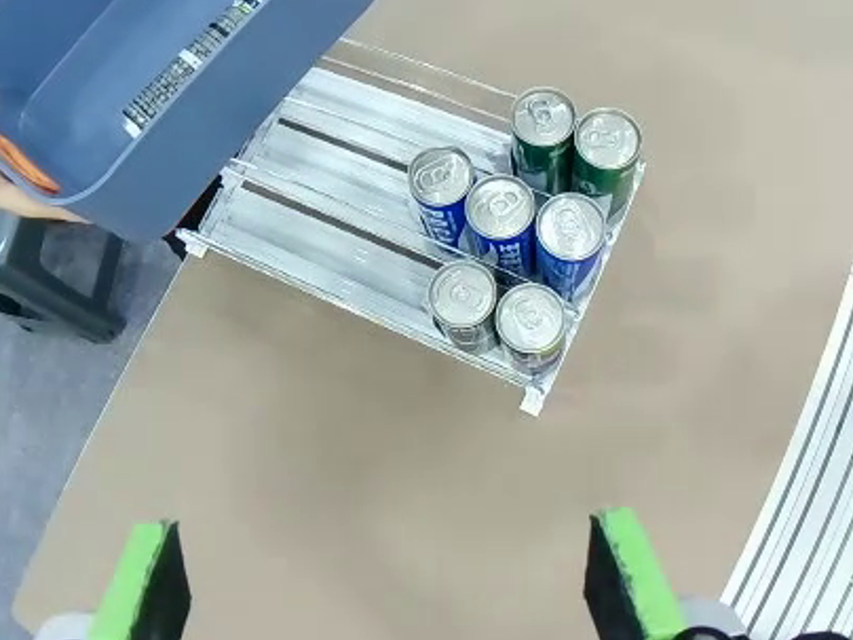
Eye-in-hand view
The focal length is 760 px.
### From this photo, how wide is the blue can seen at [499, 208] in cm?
4.6 cm

